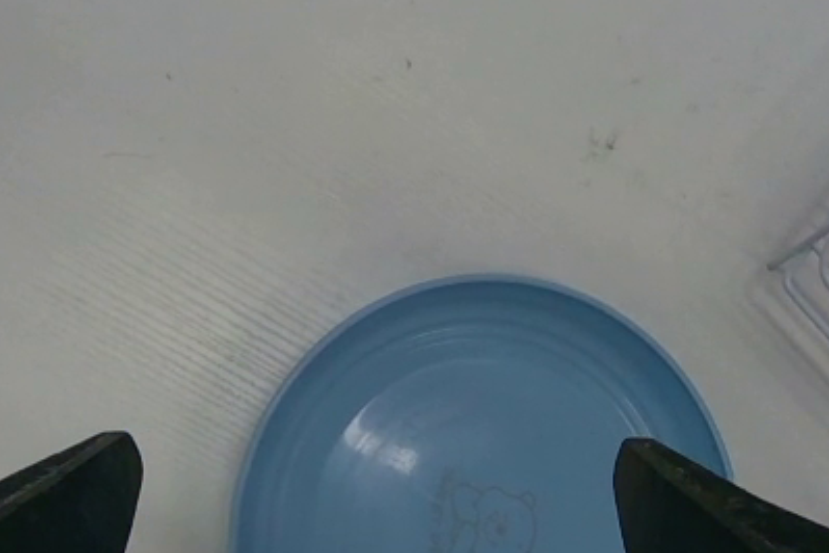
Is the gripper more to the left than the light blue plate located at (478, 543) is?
yes
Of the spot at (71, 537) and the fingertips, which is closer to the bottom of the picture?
the spot at (71, 537)
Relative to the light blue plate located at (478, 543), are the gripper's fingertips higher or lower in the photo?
higher
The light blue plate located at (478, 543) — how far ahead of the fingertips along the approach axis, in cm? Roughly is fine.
6
